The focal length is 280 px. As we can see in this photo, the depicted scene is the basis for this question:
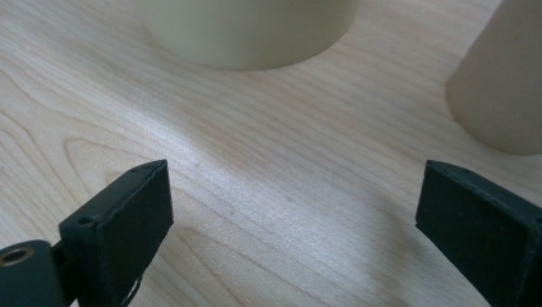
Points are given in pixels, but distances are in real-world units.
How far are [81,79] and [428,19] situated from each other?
196 millimetres

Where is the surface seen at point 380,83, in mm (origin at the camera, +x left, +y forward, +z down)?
(-56, 141, -35)

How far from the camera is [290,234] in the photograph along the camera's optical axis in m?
0.106

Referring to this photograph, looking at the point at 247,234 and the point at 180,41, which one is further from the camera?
the point at 180,41

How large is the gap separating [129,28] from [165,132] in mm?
76

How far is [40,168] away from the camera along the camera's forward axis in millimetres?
117

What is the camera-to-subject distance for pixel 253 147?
12.3cm

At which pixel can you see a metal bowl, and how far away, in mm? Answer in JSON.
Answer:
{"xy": [249, 32], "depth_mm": 124}

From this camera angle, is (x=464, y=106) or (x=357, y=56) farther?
(x=357, y=56)

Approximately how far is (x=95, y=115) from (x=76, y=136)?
0.49 inches

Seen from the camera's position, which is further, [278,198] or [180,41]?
[180,41]

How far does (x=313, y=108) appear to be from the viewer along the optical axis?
0.133m

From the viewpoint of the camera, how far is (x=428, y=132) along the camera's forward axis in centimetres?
12.8

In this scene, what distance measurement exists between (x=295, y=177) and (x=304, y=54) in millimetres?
67

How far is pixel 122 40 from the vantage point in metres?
0.153

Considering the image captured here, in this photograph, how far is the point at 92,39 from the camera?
153 millimetres

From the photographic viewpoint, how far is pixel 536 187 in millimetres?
116

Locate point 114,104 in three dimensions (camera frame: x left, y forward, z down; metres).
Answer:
(0.075, 0.133, -0.024)
